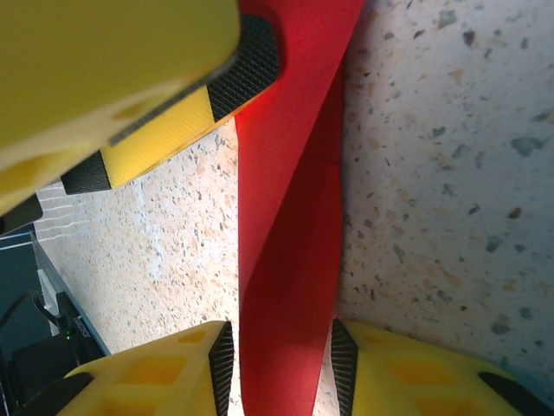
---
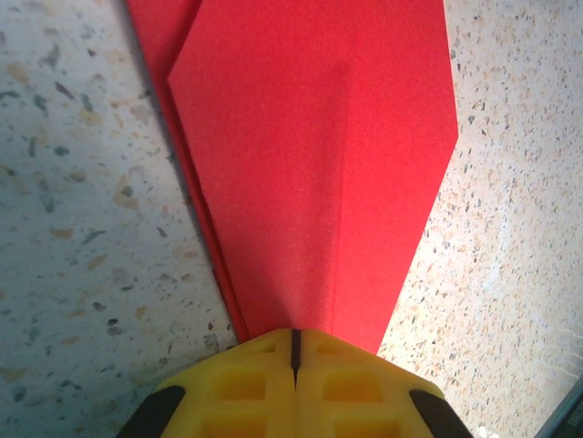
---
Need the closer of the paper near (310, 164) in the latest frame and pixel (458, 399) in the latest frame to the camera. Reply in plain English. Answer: Closer: the paper near (310, 164) in the latest frame
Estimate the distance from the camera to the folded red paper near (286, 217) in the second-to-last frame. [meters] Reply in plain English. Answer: Close to 0.092 metres.
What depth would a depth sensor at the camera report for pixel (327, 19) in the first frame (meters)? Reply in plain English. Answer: The depth is 0.075 metres.
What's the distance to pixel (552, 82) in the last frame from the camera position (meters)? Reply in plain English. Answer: Around 0.174 metres.
